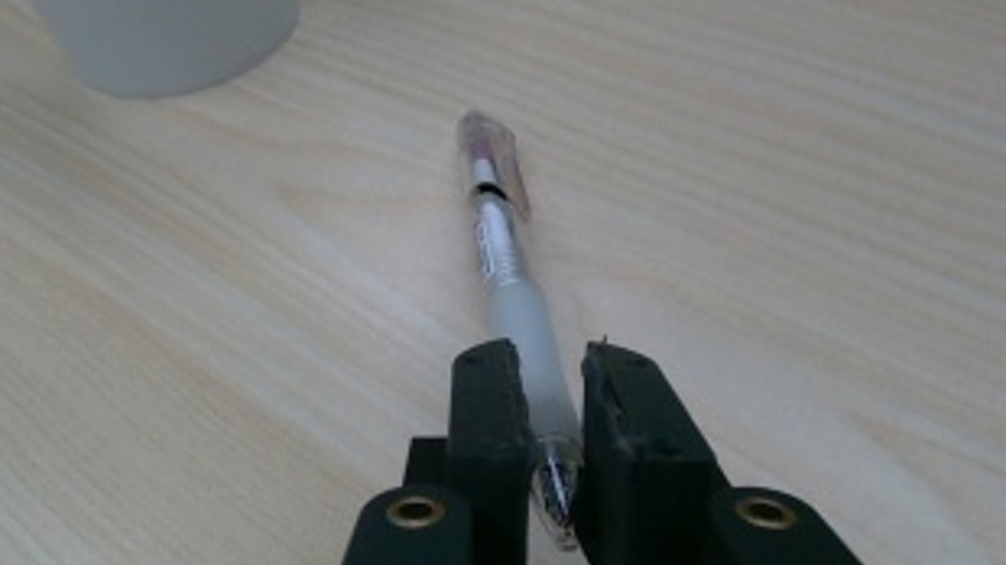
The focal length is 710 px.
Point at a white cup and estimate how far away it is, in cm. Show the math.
Position in the image: (163, 27)
Opposite edges: (50, 30), (290, 30)
Size in pixels = 290 - 50 = 240 px
Real size ≈ 7.3 cm
Distance = focal length · real size / size in pixels = 710 · 7.3 / 240 = 21.6 cm
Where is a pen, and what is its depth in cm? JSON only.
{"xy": [559, 459], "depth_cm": 9.0}
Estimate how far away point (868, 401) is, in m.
0.15
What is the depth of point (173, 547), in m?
0.14
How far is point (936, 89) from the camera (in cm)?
21.1
